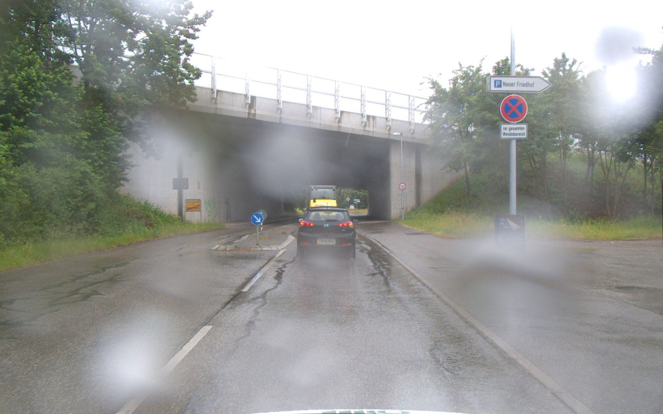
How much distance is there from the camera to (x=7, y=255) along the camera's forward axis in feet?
44.8

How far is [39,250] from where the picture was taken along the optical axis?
15.2 metres

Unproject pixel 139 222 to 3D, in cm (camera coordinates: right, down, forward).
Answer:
(-1076, 96, 3036)

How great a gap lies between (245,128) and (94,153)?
20.5 meters

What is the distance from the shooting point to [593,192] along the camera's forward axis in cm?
4636

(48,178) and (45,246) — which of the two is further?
(48,178)

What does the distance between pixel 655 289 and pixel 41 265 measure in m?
13.9

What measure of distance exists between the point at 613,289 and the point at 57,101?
18.2 metres

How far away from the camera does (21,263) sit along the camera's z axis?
1353 centimetres

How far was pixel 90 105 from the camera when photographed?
27.1 metres

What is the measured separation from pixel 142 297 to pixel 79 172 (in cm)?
1213

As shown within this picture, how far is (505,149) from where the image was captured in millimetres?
36218

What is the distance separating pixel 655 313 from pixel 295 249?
12.9 metres

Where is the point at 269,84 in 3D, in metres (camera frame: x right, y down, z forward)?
(-4.91, -8.30, 40.57)

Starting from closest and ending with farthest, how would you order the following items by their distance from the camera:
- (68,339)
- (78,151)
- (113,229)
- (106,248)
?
(68,339) → (106,248) → (78,151) → (113,229)

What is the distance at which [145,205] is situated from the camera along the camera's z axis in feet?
119

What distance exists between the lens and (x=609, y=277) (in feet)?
38.6

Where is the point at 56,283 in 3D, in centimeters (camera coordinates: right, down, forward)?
(-538, 147, 1071)

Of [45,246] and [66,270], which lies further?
[45,246]

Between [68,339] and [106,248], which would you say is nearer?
[68,339]

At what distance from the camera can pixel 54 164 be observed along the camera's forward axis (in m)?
17.8

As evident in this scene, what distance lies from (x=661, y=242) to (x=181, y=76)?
869 inches

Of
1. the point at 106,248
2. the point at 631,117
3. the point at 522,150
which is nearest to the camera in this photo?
the point at 106,248
